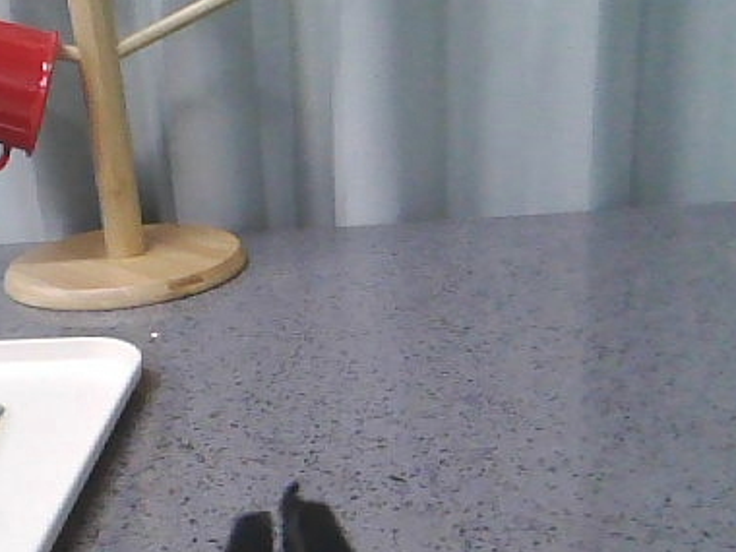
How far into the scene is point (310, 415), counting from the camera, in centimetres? 39.1 cm
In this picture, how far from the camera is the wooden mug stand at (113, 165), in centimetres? 56.3 cm
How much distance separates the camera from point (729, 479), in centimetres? 33.6 cm
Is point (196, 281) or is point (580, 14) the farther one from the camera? point (580, 14)
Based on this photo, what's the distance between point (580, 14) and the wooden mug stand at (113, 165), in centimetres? 31.3 cm
